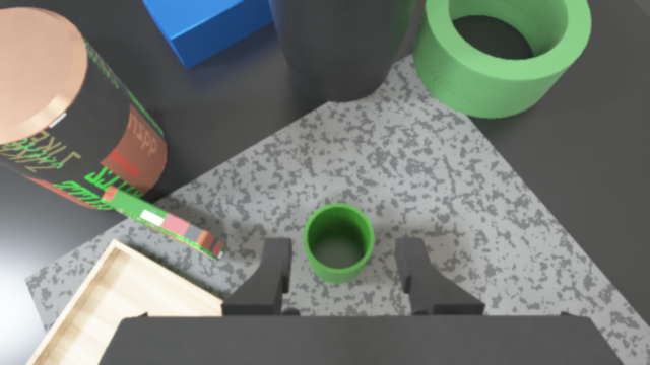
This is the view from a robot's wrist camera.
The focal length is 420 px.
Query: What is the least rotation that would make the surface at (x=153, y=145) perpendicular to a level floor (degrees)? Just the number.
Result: 0
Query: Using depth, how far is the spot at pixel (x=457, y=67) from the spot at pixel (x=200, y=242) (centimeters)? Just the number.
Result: 18.6
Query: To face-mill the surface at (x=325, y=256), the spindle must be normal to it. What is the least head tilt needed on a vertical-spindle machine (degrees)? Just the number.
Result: 0
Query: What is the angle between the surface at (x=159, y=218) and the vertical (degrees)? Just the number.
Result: 90
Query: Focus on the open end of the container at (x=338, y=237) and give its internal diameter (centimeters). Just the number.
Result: 3.3
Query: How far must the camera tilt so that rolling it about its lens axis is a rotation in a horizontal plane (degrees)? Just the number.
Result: 19
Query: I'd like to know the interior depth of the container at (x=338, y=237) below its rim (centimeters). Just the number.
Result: 4.9
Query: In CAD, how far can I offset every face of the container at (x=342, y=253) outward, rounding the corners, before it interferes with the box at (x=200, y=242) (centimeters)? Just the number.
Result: 5.2
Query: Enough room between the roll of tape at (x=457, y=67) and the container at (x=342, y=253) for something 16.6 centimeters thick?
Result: no
